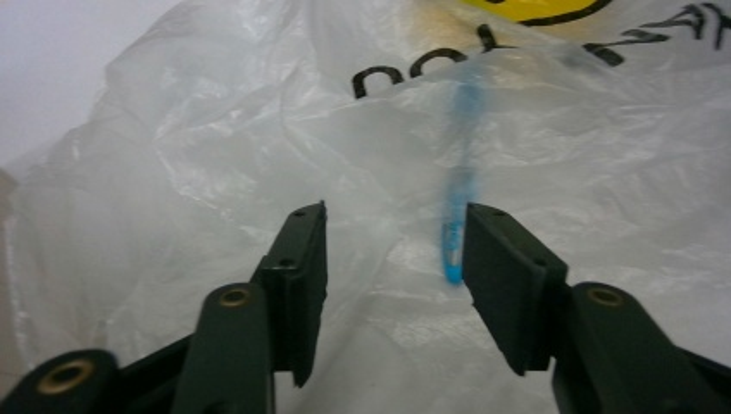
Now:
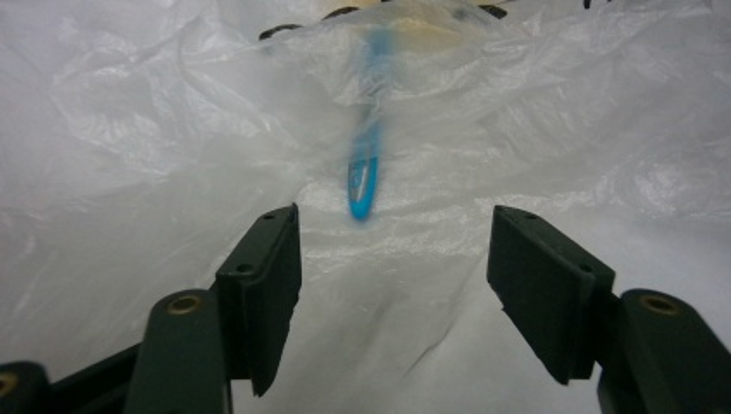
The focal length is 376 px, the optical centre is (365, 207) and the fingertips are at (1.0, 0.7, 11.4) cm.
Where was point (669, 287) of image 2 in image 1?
out of view
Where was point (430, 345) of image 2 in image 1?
out of view
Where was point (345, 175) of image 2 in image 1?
[441, 235]
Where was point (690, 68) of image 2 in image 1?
out of view
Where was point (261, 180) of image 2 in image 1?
[355, 237]
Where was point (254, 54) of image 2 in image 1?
[354, 111]
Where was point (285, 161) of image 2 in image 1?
[378, 216]
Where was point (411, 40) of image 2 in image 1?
[519, 98]
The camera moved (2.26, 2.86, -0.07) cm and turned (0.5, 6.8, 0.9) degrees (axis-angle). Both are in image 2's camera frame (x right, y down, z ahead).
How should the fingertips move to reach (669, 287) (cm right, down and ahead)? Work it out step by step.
Same point in image 1: out of view, so can't triangulate
Depth ≈ 14.9 cm
Right of the camera ≈ 12.2 cm
Down from the camera ≈ 3.2 cm
From the fingertips = (right, down, depth) - fingertips = (12.2, 3.2, 14.9) - (1.0, 0.7, 11.4) = (11.2, 2.5, 3.5) cm
Would the fingertips close on that exact spot? no
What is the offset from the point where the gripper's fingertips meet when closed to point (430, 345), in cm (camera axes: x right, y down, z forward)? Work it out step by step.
Same point in image 1: out of view, so can't triangulate
Depth ≈ 13.7 cm
Right of the camera = (x - centre x) * depth / focal length = (430 - 365) * 13.7 / 376 = 2.4 cm
Down from the camera = (y - centre y) * depth / focal length = (345 - 207) * 13.7 / 376 = 5.0 cm
From the fingertips = (right, down, depth) - fingertips = (2.4, 5.0, 13.7) - (1.0, 0.7, 11.4) = (1.4, 4.3, 2.3) cm
Would the fingertips close on that exact spot? no
